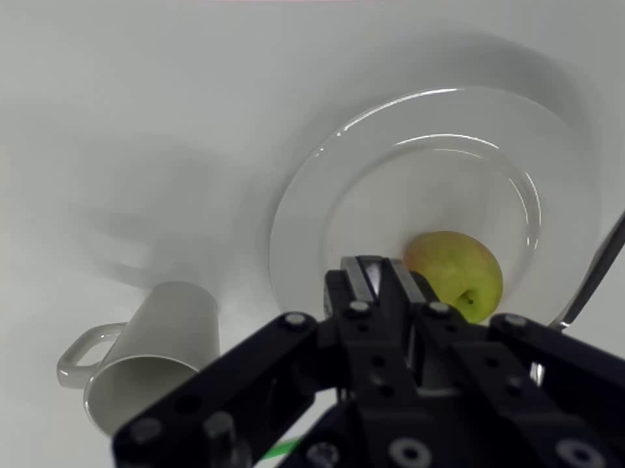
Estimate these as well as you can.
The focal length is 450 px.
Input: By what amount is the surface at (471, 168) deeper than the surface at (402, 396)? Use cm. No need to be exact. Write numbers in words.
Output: Twenty-six centimetres.
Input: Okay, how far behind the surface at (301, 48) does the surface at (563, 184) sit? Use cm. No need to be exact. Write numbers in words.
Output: Five centimetres.
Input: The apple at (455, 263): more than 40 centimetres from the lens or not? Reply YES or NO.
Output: NO.
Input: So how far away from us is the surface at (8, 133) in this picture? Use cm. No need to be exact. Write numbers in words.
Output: Thirty centimetres.
